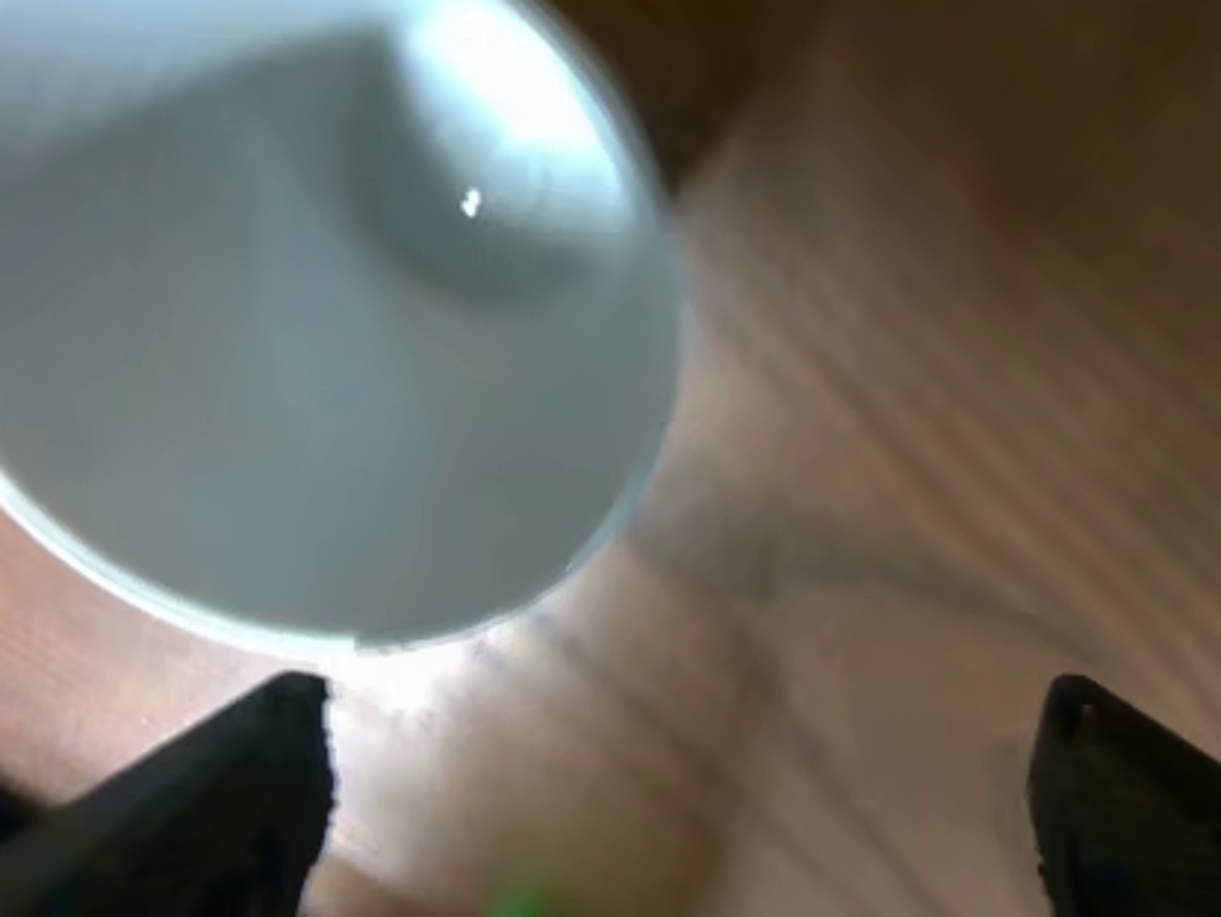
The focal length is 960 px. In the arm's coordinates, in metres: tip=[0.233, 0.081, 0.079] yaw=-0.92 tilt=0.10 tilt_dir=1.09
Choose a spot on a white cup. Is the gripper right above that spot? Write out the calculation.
White cup: pixel (278, 272)
Going straight down, the gripper lands at: (683, 389)
Gap right in the image ≈ -0.064 m
Gap up in the image ≈ 0.027 m
Image right, in the arm's axes = (cos(yaw), sin(yaw)) = (cos(-0.92), sin(-0.92)) = (0.606, -0.796)
Image up, in the arm's axes = (-sin(yaw), cos(yaw)) = (0.796, 0.606)
Move = gap right × image right + gap up × image up = -0.064 × (0.606, -0.796) + 0.027 × (0.796, 0.606) = (-0.017, 0.067) m
Target = tip + move = (0.233, 0.081) + (-0.017, 0.067) = (0.216, 0.148) m
Distance to move = √((-0.017)² + 0.067²) = 0.069 m
Lined up (within 0.02 m)? 0.069 ≥ 0.02, so no
